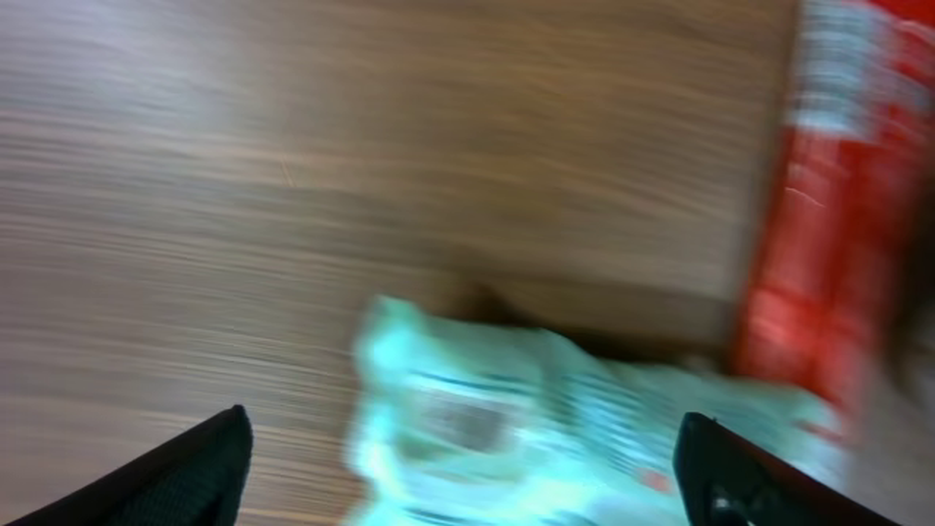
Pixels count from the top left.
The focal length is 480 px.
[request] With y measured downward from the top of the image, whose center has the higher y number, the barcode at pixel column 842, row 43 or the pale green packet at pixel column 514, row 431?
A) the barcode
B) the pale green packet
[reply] B)
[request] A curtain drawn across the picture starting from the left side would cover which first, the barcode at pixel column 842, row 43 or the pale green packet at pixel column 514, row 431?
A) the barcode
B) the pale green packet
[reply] B)
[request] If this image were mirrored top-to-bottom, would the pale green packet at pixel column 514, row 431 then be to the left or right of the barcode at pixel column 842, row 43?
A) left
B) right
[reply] A)
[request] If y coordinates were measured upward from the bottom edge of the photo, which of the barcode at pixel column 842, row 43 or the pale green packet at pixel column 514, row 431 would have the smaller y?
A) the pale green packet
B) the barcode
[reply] A)
